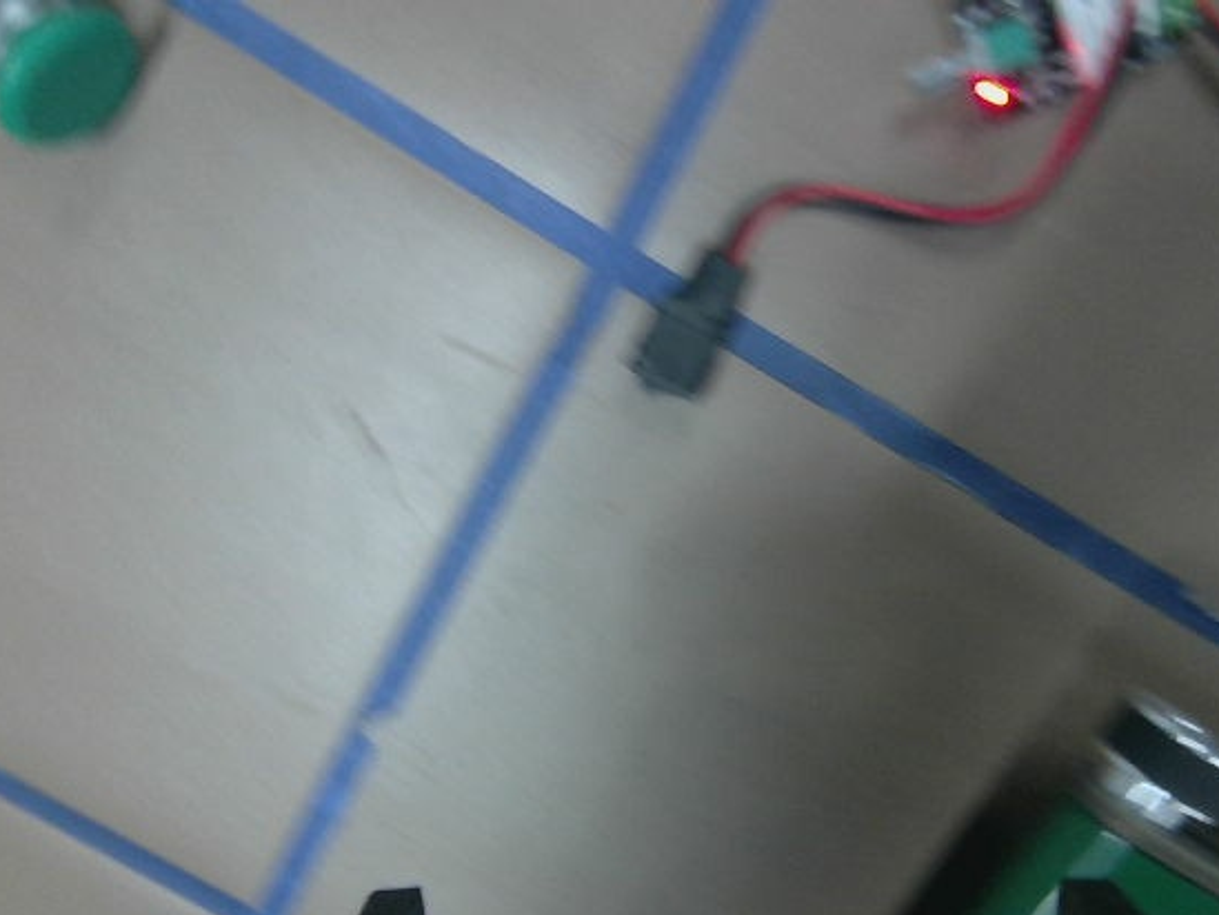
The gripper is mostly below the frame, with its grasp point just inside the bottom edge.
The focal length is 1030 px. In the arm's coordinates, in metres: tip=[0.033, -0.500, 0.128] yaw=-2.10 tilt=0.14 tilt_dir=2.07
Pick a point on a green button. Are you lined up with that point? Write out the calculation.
Green button: at (65, 76)
Where the gripper would land: (731, 628)
Gap right in the picture ≈ -0.159 m
Gap up in the picture ≈ 0.148 m
Picture right, in the arm's axes = (cos(yaw), sin(yaw)) = (cos(-2.10), sin(-2.10)) = (-0.505, -0.863)
Picture up, in the arm's axes = (-sin(yaw), cos(yaw)) = (0.863, -0.505)
Move = gap right * picture right + gap up * picture up = -0.159 * (-0.505, -0.863) + 0.148 * (0.863, -0.505) = (0.208, 0.062) m
Target = tip + move = (0.033, -0.500) + (0.208, 0.062) = (0.241, -0.438) m
Length of the move = sqrt(0.208^2 + 0.062^2) = 0.217 m
Lined up (within 0.02 m)? 0.217 >= 0.02, so no
